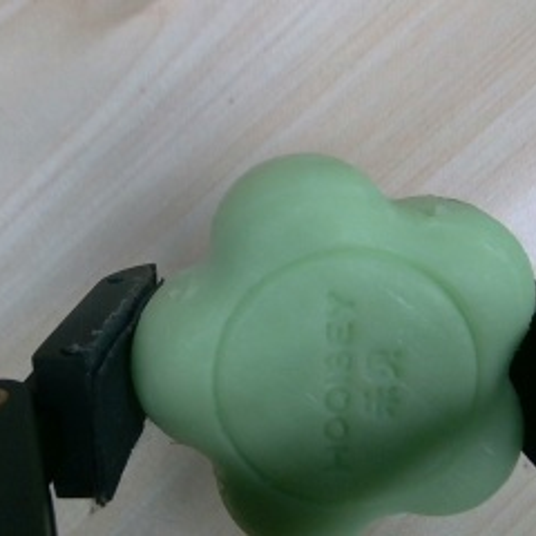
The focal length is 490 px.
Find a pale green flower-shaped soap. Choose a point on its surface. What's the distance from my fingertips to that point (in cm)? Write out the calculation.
Where the fingertips would meet: at (313, 300), depth ~ 11.4 cm
Pale green flower-shaped soap: at (327, 342), depth ~ 6.8 cm
Ahead = object depth - fingertip depth = 6.8 - 11.4 = -4.6 cm
Right of the fingertips ~ -0.2 cm
Down from the fingertips ~ 0.3 cm
Total distance = sqrt(ahead**2 + right**2 + down**2) = sqrt((-4.6)**2 + (-0.2)**2 + 0.3**2) = 4.6 cm
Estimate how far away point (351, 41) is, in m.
0.143
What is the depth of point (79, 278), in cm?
13.7
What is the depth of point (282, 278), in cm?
6.7
